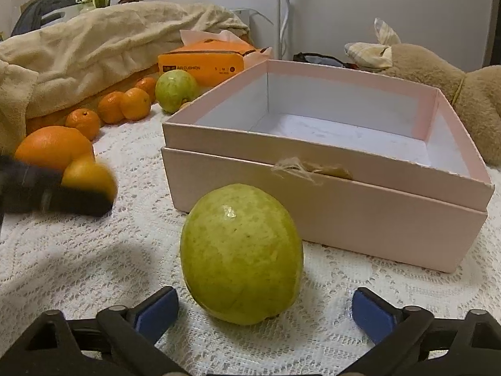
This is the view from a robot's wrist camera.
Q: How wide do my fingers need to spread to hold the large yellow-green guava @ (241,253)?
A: The large yellow-green guava @ (241,253): about 4.9 centimetres.
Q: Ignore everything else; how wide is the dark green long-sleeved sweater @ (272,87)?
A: This image doesn't seem to have a dark green long-sleeved sweater in it.
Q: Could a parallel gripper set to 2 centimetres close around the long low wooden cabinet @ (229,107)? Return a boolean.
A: I can't see the long low wooden cabinet here.
